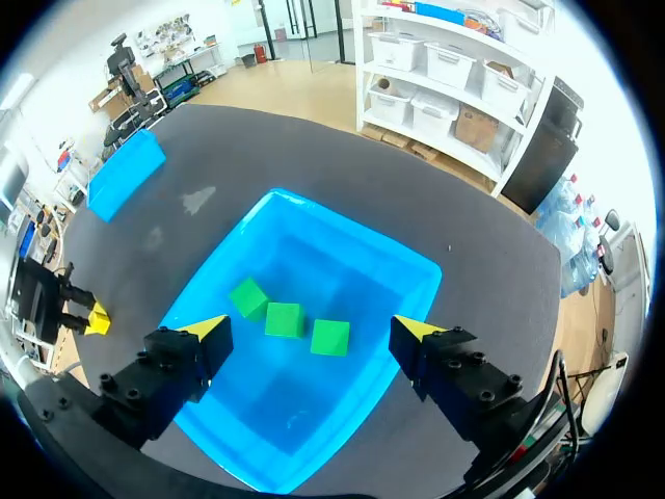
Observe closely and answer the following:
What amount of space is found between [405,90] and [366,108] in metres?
0.385

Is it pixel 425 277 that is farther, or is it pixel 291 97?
pixel 291 97

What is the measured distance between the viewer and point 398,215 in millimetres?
261

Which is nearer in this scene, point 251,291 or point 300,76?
point 251,291

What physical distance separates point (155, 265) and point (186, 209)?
105 millimetres

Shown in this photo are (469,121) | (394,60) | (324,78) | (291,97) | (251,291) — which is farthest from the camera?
(324,78)

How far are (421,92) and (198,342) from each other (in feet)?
5.225

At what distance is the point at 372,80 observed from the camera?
1.154m

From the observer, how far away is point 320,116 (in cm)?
164.8

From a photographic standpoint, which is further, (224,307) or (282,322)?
(224,307)

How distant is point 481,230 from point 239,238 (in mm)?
293

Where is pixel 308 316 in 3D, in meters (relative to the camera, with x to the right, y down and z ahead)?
(-0.011, 0.073, 0.210)

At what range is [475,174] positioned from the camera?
1.173m

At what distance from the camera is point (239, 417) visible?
160 mm

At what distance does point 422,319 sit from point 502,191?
1555 mm

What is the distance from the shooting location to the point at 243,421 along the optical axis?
15.7 centimetres

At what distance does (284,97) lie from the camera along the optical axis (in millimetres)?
1935

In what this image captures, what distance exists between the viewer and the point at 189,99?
100.73 inches

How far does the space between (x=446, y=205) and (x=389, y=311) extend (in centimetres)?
16.8

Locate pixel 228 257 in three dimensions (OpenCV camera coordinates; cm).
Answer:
(-8.3, 1.3, 18.8)

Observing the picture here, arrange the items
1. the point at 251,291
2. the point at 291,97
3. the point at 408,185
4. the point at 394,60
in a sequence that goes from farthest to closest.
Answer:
the point at 291,97 → the point at 394,60 → the point at 408,185 → the point at 251,291

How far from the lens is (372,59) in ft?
3.473

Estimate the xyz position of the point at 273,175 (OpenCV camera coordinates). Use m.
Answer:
(-0.069, -0.103, 0.319)
